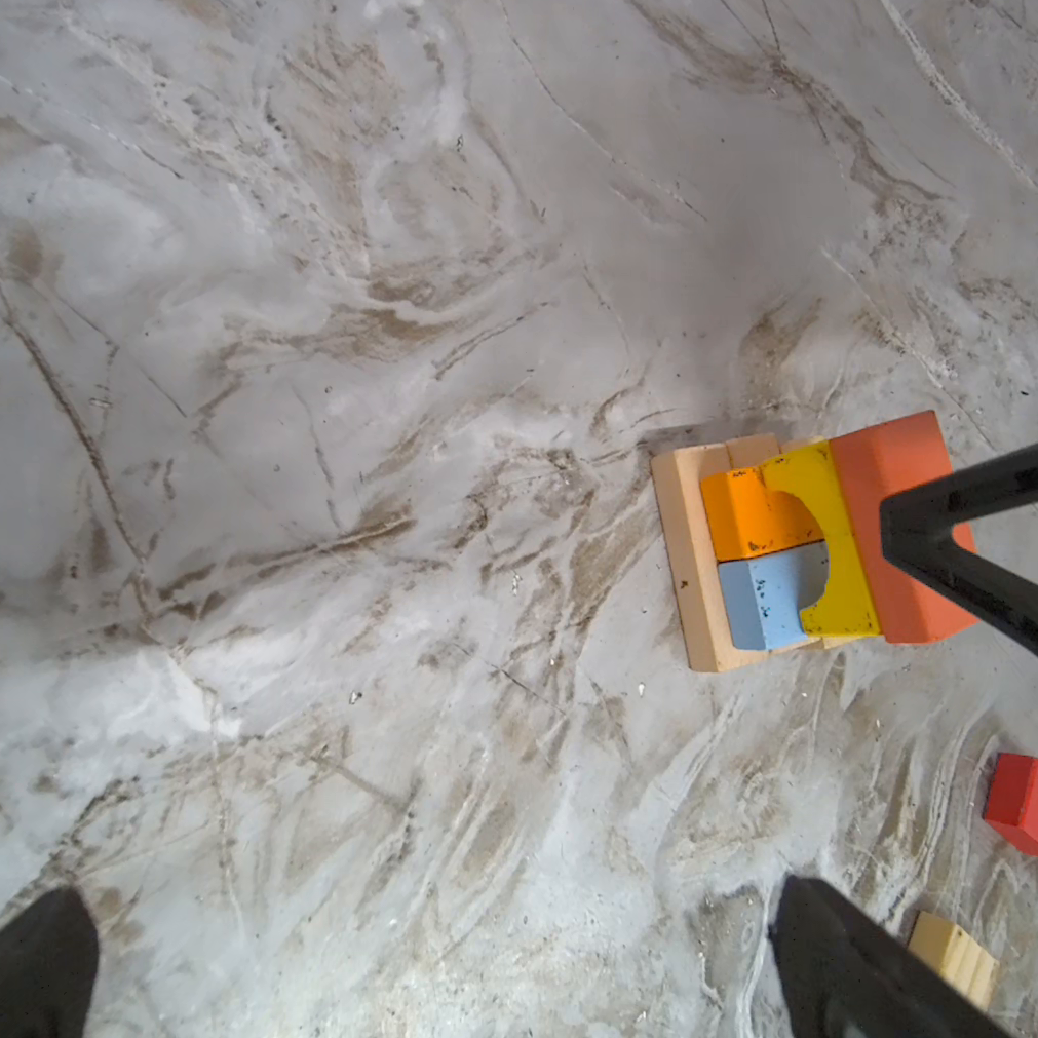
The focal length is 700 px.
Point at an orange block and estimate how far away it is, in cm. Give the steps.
Location: (762, 523)
Edge pixels: (749, 469), (770, 552)
Size in the image = √((770 - 749)² + (552 - 469)²) = 86 px
Real size ≈ 2.7 cm
Depth = focal length × real size / size in the image = 700 × 2.7 / 86 = 22.0 cm
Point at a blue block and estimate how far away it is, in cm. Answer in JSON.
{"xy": [775, 583], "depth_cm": 23.4}
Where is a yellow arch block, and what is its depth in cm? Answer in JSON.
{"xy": [796, 471], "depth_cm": 22.4}
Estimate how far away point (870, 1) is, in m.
0.343
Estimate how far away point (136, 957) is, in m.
0.183
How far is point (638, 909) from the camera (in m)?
0.236
